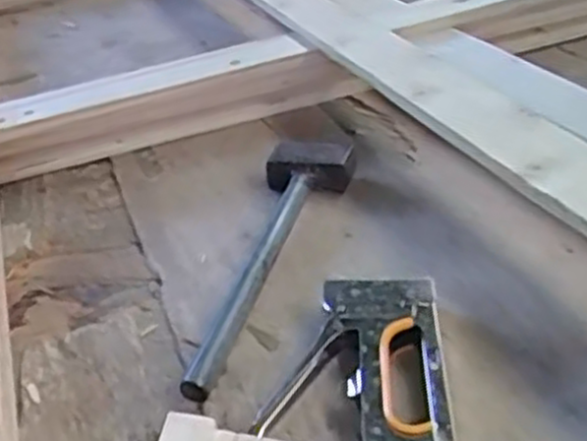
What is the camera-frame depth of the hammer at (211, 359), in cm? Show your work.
Edges: (351, 144), (182, 395)
Real size parallel to the image plane ≈ 25.4 cm
Apparent size = sqrt((351 - 182)^2 + (395 - 144)^2) = 303 px
Focal length ≈ 770 px
Depth = focal length * real size / apparent size = 770 * 25.4 / 303 = 64.5 cm
